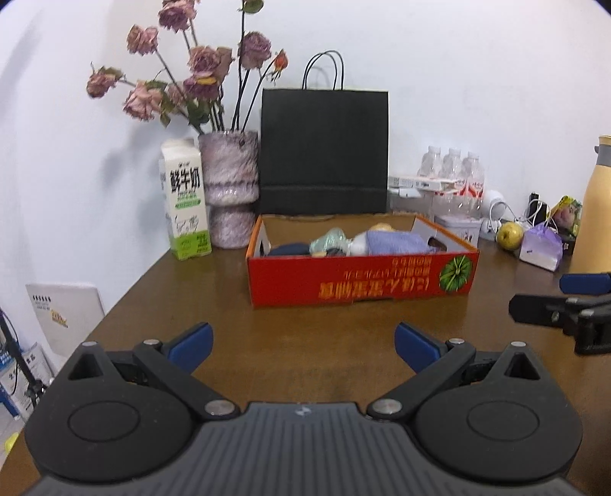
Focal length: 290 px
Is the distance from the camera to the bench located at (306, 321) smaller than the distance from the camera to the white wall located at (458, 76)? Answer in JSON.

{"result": true}

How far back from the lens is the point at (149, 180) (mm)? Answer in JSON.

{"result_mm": 624}

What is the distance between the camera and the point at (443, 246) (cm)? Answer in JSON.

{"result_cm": 45}

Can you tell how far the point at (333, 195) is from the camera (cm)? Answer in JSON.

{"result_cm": 55}

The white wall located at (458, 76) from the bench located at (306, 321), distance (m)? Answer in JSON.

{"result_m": 0.72}

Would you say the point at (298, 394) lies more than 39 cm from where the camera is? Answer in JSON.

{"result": false}

